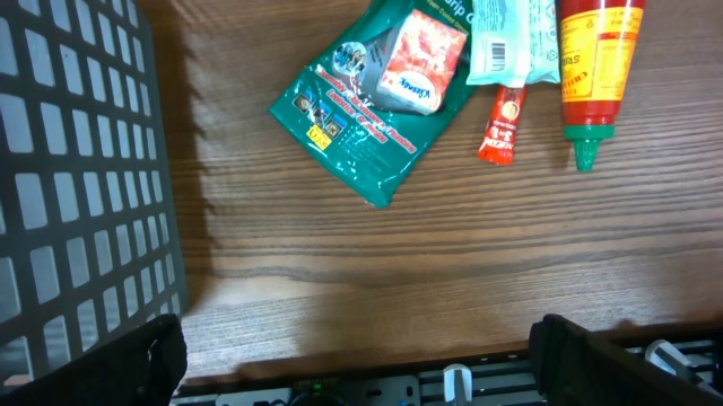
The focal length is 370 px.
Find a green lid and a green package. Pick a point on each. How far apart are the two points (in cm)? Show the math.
Green lid: at (585, 135), depth ≈ 32.3 cm
Green package: at (369, 103), depth ≈ 32.7 cm
Difference across the image ≈ 19.4 cm
Depth difference = 32.7 - 32.3 = 0.4 cm
Straight-line distance = √(difference across the image² + depth difference²) = √(19.4² + 0.4²) = 19.4 cm
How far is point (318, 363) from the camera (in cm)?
38.0
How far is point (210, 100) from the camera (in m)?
0.351
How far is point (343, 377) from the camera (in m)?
0.371
